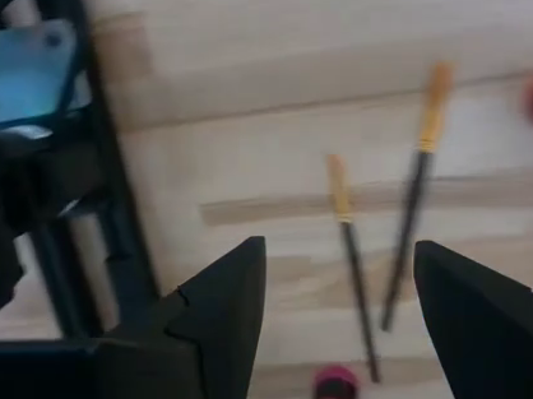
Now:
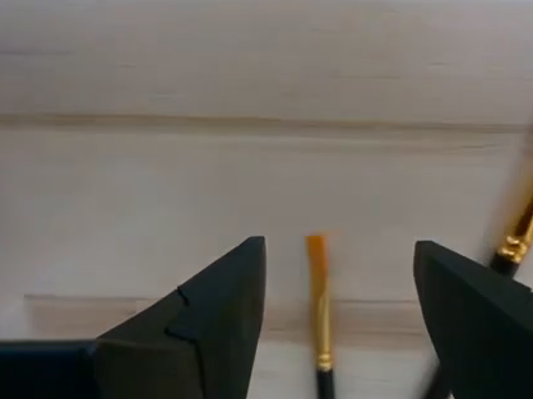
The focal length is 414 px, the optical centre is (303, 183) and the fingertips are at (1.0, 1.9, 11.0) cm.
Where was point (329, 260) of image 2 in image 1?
[342, 165]
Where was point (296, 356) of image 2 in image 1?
[327, 220]
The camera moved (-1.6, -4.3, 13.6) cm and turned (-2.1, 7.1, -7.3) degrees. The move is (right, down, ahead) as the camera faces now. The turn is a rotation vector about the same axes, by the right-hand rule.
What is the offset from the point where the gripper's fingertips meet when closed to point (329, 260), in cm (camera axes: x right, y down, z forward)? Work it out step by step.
Match in image 1: (342, 165)
Lens distortion: small
With the camera's turn undone = (342, 165) rotated by (2.1, -7.1, 7.3) degrees = (294, 152)
Parallax in y = 152 - 260 = -108 px
Pixels from centre = 152 - 183 = -31 px
Depth = (focal length * move down - pixels from centre * move ahead) / parallax = (414 * (-4.3) - (-31) * 13.6) / (-108) = (-1780.2 - (-421.6)) / (-108) = -1358.6 / (-108) = 12.6 cm
Right of the camera = (x - centre x) * depth / focal length = (329 - 303) * 12.6 / 414 = 0.8 cm
Down from the camera = (y - centre y) * depth / focal length = (260 - 183) * 12.6 / 414 = 2.3 cm
Offset = (right, down, depth) - fingertips = (0.8, 2.3, 12.6) - (1.0, 1.9, 11.0) = (-0.2, 0.4, 1.6) cm
Would the fingertips close on that exact spot? maybe
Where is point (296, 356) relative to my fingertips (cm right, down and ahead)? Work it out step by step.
Match in image 1: (327, 220)
Lens distortion: small
With the camera's turn undone = (327, 220) rotated by (2.1, -7.1, 7.3) degrees = (272, 204)
Parallax in y = 204 - 356 = -152 px
Pixels from centre = 204 - 183 = 21 px
Depth = (focal length * move down - pixels from centre * move ahead) / parallax = (414 * (-4.3) - 21 * 13.6) / (-152) = (-1780.2 - 285.6) / (-152) = -2065.8 / (-152) = 13.6 cm
Right of the camera = (x - centre x) * depth / focal length = (296 - 303) * 13.6 / 414 = -0.2 cm
Down from the camera = (y - centre y) * depth / focal length = (356 - 183) * 13.6 / 414 = 5.7 cm
Offset = (right, down, depth) - fingertips = (-0.2, 5.7, 13.6) - (1.0, 1.9, 11.0) = (-1.2, 3.8, 2.6) cm
Would the fingertips close on that exact spot? no
